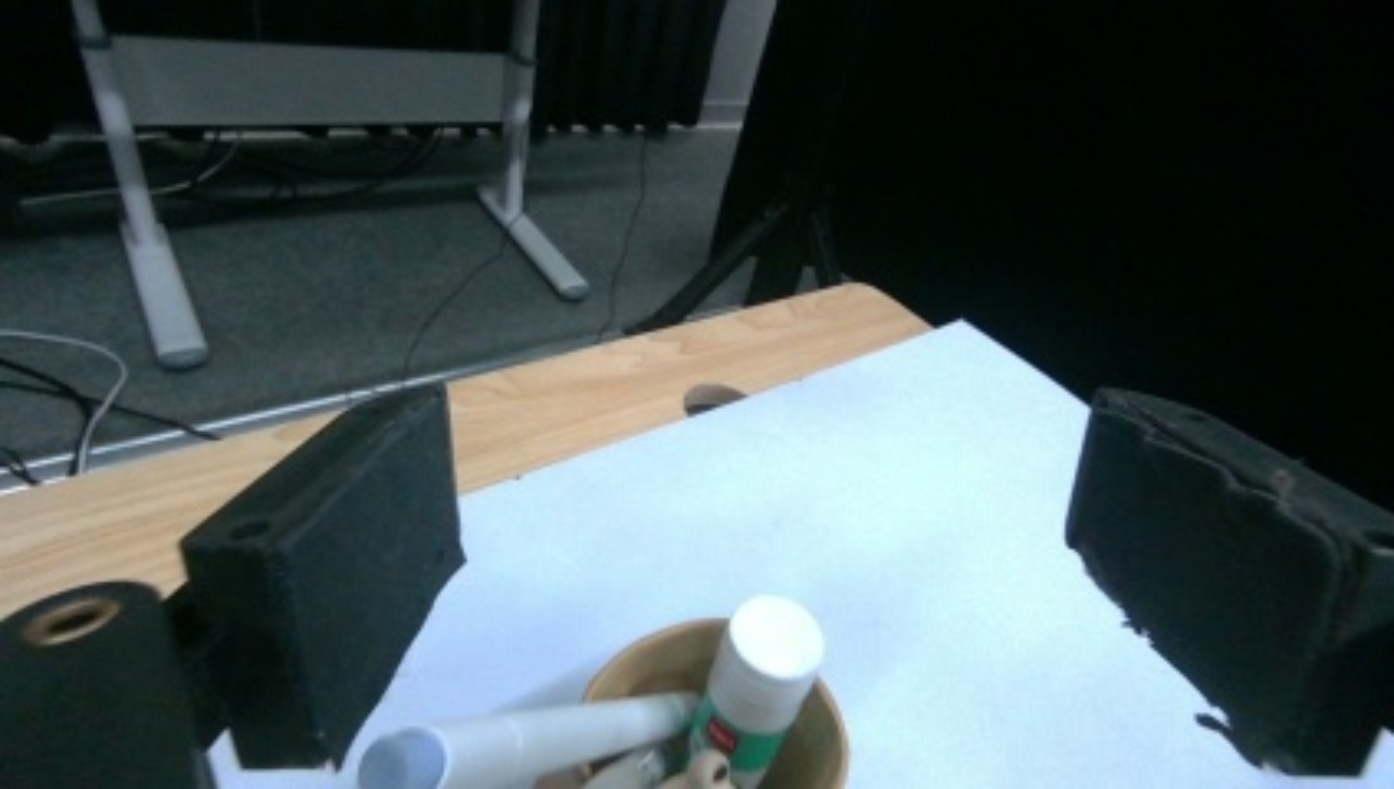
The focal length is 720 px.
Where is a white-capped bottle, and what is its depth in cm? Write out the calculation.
Pixel: (767, 665)
Endpoints: (714, 668), (796, 709)
Apparent size = √((796 - 714)² + (709 - 668)²) = 92 px
Actual size ≈ 2.3 cm
Distance = focal length · actual size / apparent size = 720 · 2.3 / 92 = 18.0 cm
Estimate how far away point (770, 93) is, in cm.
137.4
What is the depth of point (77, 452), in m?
0.998
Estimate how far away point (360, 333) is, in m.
1.353
